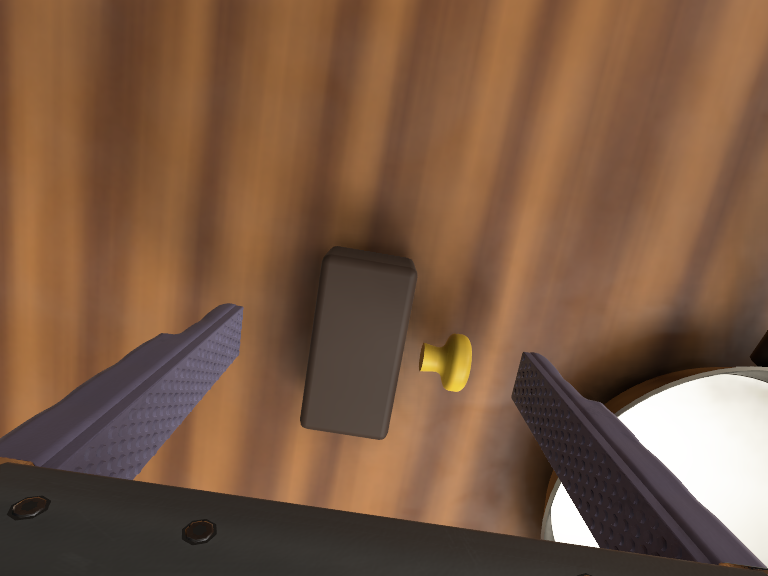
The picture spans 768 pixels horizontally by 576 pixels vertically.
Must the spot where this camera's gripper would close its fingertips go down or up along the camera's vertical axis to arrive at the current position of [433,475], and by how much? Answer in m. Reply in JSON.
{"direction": "down", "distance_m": 0.080}

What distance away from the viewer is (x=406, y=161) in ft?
0.721

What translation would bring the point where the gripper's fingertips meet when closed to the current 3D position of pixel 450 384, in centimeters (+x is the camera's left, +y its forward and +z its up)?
(-3.3, 0.2, -1.5)

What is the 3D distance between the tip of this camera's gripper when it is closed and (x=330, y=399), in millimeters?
34

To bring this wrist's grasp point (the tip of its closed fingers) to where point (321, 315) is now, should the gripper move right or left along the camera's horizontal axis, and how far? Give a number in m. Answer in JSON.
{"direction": "left", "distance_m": 0.027}

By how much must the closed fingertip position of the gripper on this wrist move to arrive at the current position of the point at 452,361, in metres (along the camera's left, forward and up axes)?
(-0.033, 0.000, -0.004)

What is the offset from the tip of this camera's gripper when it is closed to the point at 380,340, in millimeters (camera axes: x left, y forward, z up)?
(0, -1, 6)

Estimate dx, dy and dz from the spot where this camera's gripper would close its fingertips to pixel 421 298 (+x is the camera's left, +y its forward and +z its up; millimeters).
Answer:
(-21, 30, 24)

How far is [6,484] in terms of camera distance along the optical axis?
66 mm

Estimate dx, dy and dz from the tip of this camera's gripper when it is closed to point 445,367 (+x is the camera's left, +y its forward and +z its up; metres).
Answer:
(-0.031, 0.004, -0.008)

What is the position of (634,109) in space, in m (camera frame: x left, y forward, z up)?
(-0.120, 0.214, 0.086)

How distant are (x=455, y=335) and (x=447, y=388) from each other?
25mm

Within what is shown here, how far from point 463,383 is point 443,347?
2.0cm

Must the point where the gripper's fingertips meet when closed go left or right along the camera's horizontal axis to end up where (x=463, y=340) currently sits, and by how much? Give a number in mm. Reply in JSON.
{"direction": "right", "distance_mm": 39}

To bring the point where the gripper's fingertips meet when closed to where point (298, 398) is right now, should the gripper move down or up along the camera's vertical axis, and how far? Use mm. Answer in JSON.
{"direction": "down", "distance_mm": 32}

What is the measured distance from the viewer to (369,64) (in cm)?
21.0

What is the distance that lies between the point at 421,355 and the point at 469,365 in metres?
0.025

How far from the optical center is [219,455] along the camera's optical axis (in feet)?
0.846

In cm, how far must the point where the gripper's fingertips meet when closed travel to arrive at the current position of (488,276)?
7.2

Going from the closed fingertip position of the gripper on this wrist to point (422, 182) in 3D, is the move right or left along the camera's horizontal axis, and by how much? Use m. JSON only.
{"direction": "right", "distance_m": 0.021}
